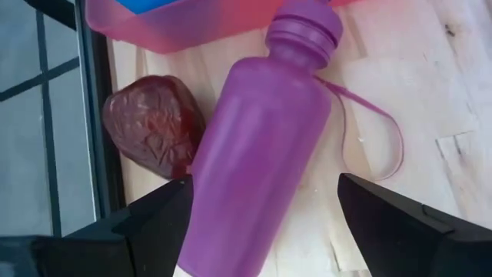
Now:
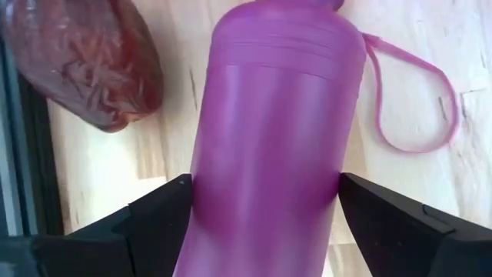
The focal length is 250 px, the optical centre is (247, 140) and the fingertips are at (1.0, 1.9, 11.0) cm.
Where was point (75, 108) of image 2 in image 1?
[151, 166]
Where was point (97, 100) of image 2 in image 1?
[166, 159]
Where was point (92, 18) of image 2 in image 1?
[162, 104]
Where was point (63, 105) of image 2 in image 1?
[143, 165]
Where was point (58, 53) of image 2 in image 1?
[141, 130]
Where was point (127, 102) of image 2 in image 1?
[187, 158]
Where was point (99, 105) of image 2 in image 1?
[167, 162]
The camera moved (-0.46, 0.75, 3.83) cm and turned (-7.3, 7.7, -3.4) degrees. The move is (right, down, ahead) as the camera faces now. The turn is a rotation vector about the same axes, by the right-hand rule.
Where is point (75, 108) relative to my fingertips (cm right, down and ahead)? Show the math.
Match in image 1: (151, 166)
Lens distortion: small
Corrected for the turn = (151, 166) rotated by (7.3, -7.7, 3.4) degrees = (110, 128)
Shift in x = 110 - 75 = 35 px
Pixels from centre = 110 - 247 = -137 px
Depth = (focal length × move right - pixels from centre × move ahead) / shift = (250 × (-0.46) - (-137) × 3.83) / 35 = (-115 - (-524.71)) / 35 = 409.71 / 35 = 11.7 cm
Right of the camera ≈ -8.2 cm
Down from the camera ≈ -1.5 cm
From the fingertips = (right, down, depth) - fingertips = (-8.2, -1.5, 11.7) - (1.0, 1.9, 11.0) = (-9.2, -3.4, 0.7) cm
Would the fingertips close on that exact spot? no
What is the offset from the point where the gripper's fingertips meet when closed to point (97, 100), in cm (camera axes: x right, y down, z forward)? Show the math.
Match in image 1: (166, 159)
Lens distortion: small
Corrected for the turn = (166, 159) rotated by (7.3, -7.7, 3.4) degrees = (127, 121)
Shift in x = 127 - 97 = 30 px
Pixels from centre = 127 - 247 = -120 px
Depth = (focal length × move right - pixels from centre × move ahead) / shift = (250 × (-0.46) - (-120) × 3.83) / 30 = (-115 - (-459.6)) / 30 = 344.6 / 30 = 11.5 cm
Right of the camera = (x - centre x) × depth / focal length = (97 - 247) × 11.5 / 250 = -6.9 cm
Down from the camera = (y - centre y) × depth / focal length = (100 - 140) × 11.5 / 250 = -1.8 cm
From the fingertips = (right, down, depth) - fingertips = (-6.9, -1.8, 11.5) - (1.0, 1.9, 11.0) = (-7.9, -3.7, 0.5) cm
Would the fingertips close on that exact spot? no
